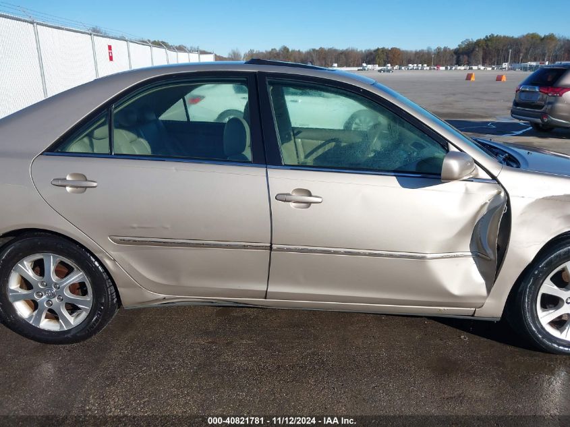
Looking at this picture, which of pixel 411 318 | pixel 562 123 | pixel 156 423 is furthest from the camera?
pixel 562 123

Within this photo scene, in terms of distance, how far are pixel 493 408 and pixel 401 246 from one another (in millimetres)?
939

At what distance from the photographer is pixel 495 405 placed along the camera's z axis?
2.31m

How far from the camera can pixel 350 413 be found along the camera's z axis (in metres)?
2.25

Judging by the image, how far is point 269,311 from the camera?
3238 mm

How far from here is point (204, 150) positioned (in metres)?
2.61

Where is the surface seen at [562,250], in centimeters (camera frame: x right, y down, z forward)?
(153, 21, 247)

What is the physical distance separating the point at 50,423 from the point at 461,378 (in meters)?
2.15

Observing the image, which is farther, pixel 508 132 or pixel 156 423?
pixel 508 132

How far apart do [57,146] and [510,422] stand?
111 inches

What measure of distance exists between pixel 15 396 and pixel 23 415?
0.62 feet

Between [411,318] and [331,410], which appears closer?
[331,410]

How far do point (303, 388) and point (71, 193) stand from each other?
168 centimetres

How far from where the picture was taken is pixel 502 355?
271 cm

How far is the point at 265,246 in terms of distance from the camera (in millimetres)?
2506

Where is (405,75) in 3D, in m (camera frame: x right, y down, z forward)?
(15.32, -17.55, 57.03)

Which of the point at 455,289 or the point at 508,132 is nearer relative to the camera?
the point at 455,289

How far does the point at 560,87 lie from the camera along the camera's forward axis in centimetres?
980

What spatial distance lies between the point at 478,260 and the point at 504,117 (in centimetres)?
1390

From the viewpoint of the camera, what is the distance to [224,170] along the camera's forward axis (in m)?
2.49

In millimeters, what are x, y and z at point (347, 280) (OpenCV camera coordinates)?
(359, 382, 2561)

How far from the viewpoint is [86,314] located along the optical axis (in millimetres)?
2729

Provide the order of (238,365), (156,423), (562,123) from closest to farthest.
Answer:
(156,423) < (238,365) < (562,123)
